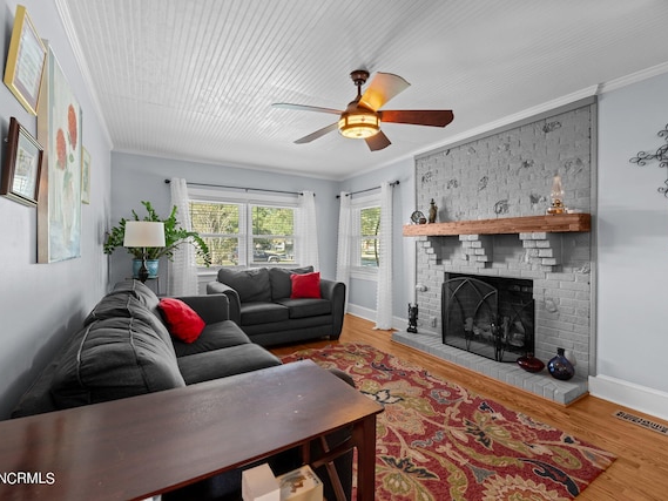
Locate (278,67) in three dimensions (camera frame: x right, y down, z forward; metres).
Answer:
(-0.41, -1.35, 2.37)

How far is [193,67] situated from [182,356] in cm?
212

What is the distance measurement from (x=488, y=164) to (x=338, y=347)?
2.66m

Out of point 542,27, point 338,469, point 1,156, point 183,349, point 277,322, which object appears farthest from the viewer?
point 277,322

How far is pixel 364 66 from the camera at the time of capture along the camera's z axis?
2.38 metres

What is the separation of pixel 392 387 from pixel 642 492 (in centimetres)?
154

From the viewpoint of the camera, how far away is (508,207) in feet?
11.1

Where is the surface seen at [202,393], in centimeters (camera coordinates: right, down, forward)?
(-42, 46, 102)

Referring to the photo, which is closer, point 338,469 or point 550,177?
point 338,469

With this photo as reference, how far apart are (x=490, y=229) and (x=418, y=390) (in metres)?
1.72

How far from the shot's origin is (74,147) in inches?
74.7

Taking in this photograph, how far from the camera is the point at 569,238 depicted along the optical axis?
2918 millimetres

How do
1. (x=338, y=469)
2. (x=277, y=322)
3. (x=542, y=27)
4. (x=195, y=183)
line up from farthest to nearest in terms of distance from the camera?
(x=195, y=183)
(x=277, y=322)
(x=542, y=27)
(x=338, y=469)

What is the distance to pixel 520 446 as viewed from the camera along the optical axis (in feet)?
6.64

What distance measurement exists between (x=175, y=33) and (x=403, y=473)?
115 inches

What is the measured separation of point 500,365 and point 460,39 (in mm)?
2788

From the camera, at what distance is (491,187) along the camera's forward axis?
354 cm

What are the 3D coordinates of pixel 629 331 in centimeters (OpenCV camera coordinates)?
(230, 63, 258)

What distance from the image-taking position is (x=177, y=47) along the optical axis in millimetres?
2108

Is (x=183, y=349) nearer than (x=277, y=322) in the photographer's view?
Yes

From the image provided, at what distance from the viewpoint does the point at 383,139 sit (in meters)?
2.66

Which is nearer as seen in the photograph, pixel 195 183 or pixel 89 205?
pixel 89 205

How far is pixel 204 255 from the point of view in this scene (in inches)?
184
